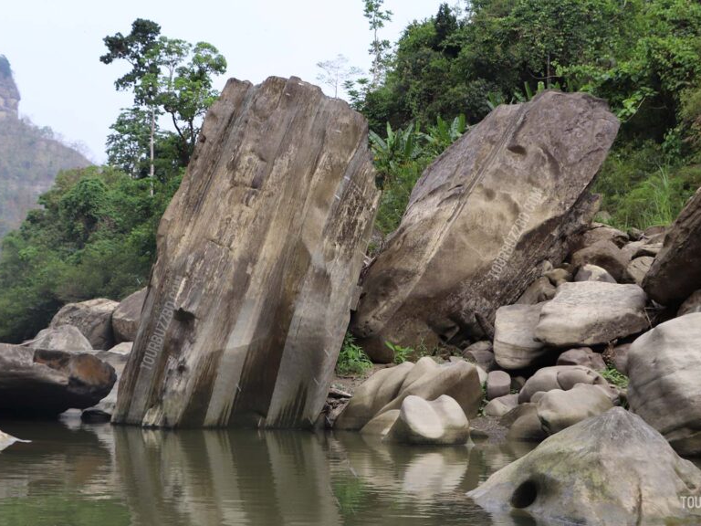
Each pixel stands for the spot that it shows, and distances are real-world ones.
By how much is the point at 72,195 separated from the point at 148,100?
779 cm

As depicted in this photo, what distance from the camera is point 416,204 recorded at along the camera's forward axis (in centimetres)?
1475

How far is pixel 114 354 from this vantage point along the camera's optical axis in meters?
15.3

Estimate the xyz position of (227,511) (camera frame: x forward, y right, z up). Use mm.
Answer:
(5711, -709, -1437)

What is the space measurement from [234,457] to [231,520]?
10.6ft

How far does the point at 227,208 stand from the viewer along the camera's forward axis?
11.7 metres

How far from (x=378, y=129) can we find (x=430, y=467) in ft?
84.1

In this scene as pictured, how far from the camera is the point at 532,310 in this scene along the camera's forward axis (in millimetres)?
12675

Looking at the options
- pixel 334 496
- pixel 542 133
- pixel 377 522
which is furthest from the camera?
pixel 542 133

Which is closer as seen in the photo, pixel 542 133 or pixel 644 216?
pixel 542 133

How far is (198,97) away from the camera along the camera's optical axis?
31651 millimetres

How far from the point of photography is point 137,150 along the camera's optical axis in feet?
148

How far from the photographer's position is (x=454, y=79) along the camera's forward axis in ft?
98.9

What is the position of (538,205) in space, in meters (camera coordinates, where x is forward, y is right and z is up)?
(13.76, 2.61, 0.80)

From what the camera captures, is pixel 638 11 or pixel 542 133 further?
pixel 638 11

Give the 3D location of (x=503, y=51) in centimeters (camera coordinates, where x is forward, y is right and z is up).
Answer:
(2785, 429, 593)

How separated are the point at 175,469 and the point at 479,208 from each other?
707cm

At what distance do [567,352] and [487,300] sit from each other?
2191mm

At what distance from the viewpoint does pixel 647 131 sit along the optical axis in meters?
23.5

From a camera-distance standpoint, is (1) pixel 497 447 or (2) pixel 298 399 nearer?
(1) pixel 497 447

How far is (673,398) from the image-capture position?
795 cm

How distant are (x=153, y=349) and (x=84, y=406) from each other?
235 cm

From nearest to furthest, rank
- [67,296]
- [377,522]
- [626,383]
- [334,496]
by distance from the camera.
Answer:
[377,522] < [334,496] < [626,383] < [67,296]
